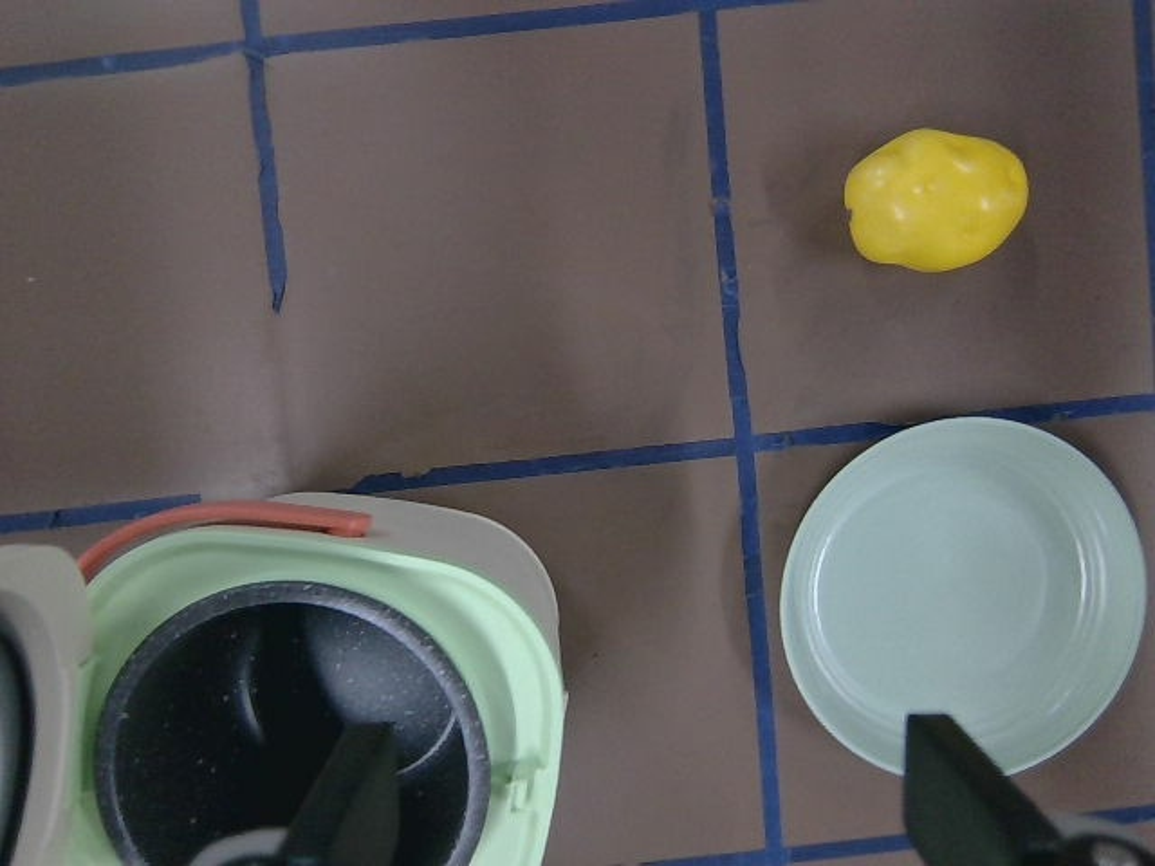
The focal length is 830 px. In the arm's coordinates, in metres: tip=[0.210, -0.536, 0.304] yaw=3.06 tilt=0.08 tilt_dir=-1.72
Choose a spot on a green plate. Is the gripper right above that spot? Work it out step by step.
Green plate: at (964, 581)
Going straight down, the gripper lands at: (603, 529)
Offset right in the picture ≈ 0.200 m
Offset up in the picture ≈ -0.032 m
Picture right, in the arm's axes = (cos(yaw), sin(yaw)) = (cos(3.06), sin(3.06)) = (-0.997, 0.082)
Picture up, in the arm's axes = (-sin(yaw), cos(yaw)) = (-0.082, -0.997)
Move = offset right × picture right + offset up × picture up = 0.200 × (-0.997, 0.082) + (-0.032) × (-0.082, -0.997) = (-0.197, 0.048) m
Goal = tip + move = (0.210, -0.536) + (-0.197, 0.048) = (0.013, -0.488) m
Distance to move = √((-0.197)² + 0.048²) = 0.203 m
Lined up (within 0.02 m)? 0.203 ≥ 0.02, so no
